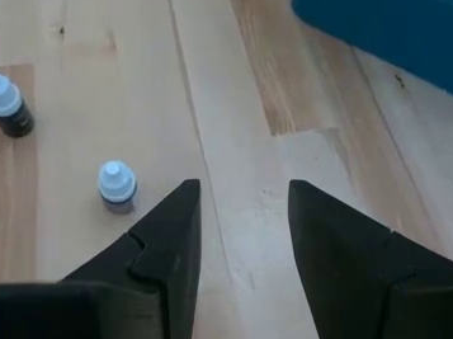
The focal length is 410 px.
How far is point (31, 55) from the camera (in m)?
0.265
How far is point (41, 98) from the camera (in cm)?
25.1
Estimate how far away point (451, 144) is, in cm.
26.5
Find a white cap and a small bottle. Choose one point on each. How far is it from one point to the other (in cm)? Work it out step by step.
White cap: pixel (116, 178), depth ≈ 18.7 cm
Small bottle: pixel (3, 100), depth ≈ 20.6 cm
Offset in the image plane ≈ 7.1 cm
Depth offset = 20.6 - 18.7 = 1.9 cm
Straight-line distance = sqrt(offset in the image plane^2 + depth offset^2) = sqrt(7.1^2 + 1.9^2) = 7.3 cm
